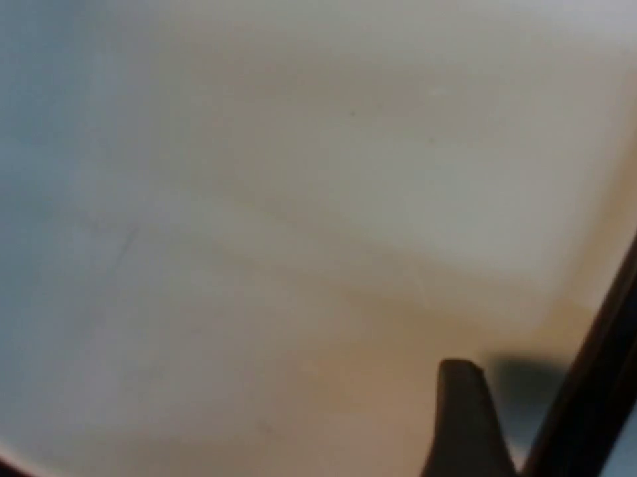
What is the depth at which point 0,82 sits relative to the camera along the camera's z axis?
0.383 ft

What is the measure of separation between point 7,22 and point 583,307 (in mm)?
122

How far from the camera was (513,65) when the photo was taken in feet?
0.37

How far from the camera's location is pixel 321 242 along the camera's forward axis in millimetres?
126

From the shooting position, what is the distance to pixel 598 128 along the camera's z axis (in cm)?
11.3

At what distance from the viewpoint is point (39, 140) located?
0.12 m

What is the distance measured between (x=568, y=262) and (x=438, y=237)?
2.7 cm

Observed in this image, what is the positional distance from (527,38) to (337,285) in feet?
0.20

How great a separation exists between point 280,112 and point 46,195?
50 millimetres

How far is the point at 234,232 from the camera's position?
0.13 metres

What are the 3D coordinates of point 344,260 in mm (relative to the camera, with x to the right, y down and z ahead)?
(5, 5, 125)

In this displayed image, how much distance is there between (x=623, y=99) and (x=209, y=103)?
79mm

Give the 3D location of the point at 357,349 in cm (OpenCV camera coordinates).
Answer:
(0.8, 2.4, 13.1)

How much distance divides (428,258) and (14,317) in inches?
3.45

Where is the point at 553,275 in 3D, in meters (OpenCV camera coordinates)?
(0.048, 0.008, 0.121)

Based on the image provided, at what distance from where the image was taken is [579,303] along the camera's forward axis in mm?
122

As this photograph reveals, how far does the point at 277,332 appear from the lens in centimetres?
13.1

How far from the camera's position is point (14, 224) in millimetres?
127

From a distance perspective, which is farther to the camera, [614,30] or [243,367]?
[243,367]
